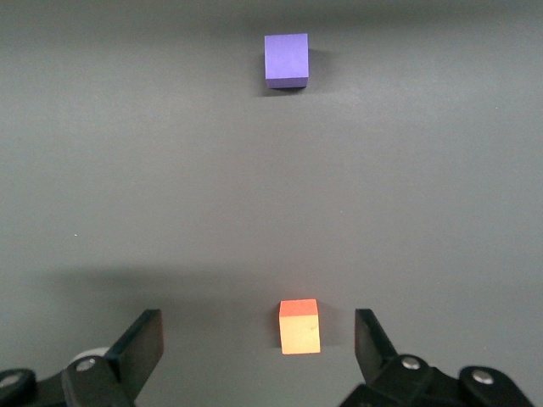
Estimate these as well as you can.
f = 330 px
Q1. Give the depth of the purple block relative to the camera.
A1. 46.4 centimeters.

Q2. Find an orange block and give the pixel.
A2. [299, 326]

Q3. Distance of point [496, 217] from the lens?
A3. 52.6 centimeters.

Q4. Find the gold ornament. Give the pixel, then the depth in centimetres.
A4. No gold ornament in this image.

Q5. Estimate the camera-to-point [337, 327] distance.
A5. 56.5 centimeters.

